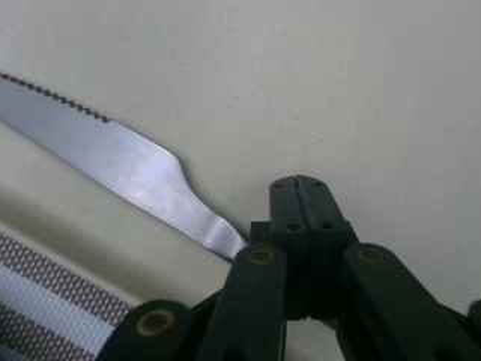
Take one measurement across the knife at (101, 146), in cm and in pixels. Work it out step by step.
Actual size ≈ 2.1 cm
Opposite edges: (85, 173), (117, 122)
Size in the image = √((117 - 85)² + (173 - 122)²) = 60 px
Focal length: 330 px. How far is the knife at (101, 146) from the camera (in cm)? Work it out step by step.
Depth = focal length × actual size / size in the image = 330 × 2.1 / 60 = 11.6 cm
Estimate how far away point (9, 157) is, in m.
0.11
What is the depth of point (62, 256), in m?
0.10
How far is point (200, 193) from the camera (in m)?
0.11
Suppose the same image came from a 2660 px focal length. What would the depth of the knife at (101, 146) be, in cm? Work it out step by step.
Depth = focal length × actual size / size in the image = 2660 × 2.1 / 60 = 93.1 cm
